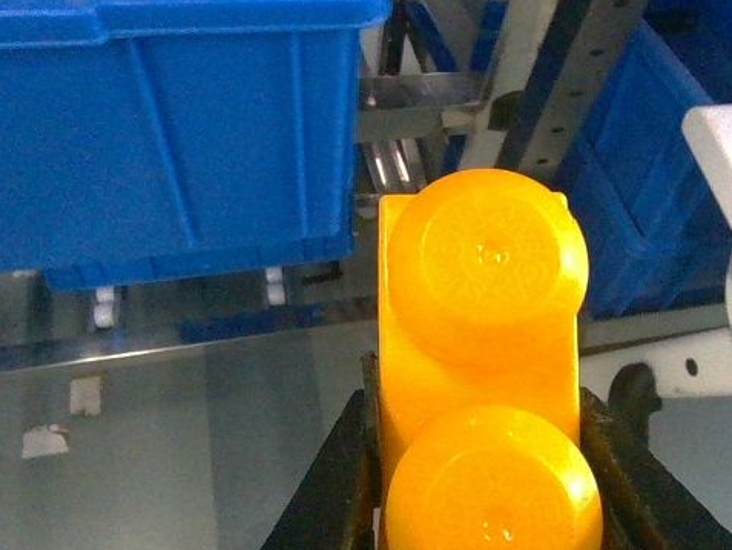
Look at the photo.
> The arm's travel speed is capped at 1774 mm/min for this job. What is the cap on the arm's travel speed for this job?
1774 mm/min
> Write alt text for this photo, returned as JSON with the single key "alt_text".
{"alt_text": "Orange-yellow block with two round studs held between dark gripper fingers, with blue bins and metal framing behind it"}
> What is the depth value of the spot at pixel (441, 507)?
Looks like 2.9 in.
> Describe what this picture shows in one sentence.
A gripper with dark fingers holds an orange-yellow block with two round studs, with blue plastic bins on metal racking and a grey floor in the background.
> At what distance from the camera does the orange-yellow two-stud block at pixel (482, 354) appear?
That's 3.2 in.
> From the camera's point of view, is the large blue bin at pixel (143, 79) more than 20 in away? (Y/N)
N
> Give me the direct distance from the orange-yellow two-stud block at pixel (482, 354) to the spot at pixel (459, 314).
approx 0.3 in
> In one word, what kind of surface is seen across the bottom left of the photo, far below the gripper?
Floor
